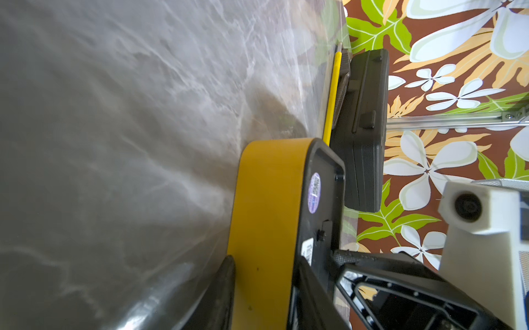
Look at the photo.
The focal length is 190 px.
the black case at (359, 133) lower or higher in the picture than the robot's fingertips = Higher.
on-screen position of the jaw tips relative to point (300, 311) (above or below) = Above.
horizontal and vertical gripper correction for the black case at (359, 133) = Right: 12.7 centimeters and up: 1.0 centimeters.
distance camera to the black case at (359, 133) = 24.5 centimeters.
